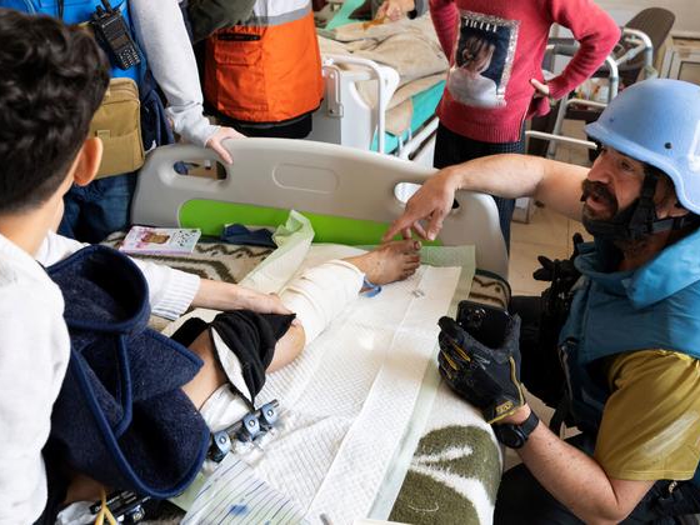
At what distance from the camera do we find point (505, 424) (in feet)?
4.33

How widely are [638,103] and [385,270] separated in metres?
0.65

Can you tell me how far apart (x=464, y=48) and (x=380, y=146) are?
0.49 metres

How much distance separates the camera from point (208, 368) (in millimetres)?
1294

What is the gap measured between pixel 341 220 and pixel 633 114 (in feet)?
2.66

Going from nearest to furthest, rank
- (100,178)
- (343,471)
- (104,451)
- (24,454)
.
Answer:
(24,454), (104,451), (343,471), (100,178)

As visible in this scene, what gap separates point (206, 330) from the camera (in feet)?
4.39

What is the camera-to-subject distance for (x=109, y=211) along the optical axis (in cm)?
202

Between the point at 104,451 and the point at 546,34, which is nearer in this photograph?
the point at 104,451

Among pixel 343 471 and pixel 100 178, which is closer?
pixel 343 471

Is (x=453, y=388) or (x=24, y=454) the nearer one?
(x=24, y=454)

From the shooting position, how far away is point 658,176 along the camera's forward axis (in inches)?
51.6

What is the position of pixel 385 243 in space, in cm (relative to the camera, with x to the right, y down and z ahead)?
(9, -5, 180)

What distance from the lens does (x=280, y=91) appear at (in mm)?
2361

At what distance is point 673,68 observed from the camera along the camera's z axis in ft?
14.5

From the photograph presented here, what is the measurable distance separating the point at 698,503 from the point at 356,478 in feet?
2.41

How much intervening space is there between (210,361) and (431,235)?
2.16 feet

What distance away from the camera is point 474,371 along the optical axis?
4.29 feet

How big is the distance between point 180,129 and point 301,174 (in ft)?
1.18

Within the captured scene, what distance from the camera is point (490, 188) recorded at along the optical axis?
1745 mm

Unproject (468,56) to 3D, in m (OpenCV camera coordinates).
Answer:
(0.36, -0.62, 2.23)

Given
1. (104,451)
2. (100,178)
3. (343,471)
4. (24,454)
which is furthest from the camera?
(100,178)

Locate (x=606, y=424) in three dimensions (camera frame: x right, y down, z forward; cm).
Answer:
(44, 28, 129)
